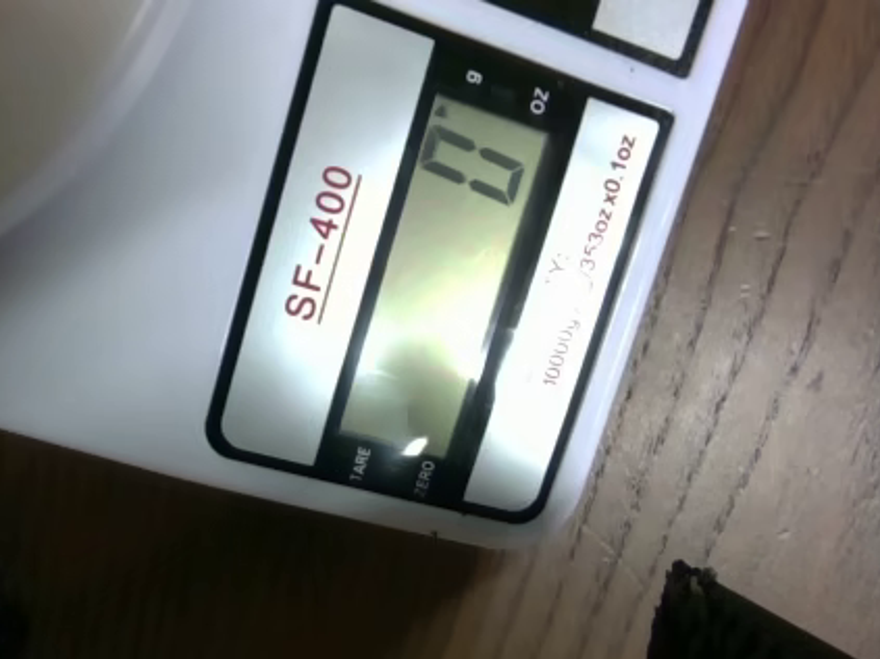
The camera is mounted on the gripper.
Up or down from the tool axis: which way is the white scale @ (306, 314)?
To aim directly at the white scale @ (306, 314), the end effector must shift, in its own frame, up.
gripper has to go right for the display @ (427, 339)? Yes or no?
yes
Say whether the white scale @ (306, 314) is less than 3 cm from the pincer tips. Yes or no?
no
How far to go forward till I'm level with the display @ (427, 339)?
The gripper's remaining advance to be level with the display @ (427, 339) is 24 mm.
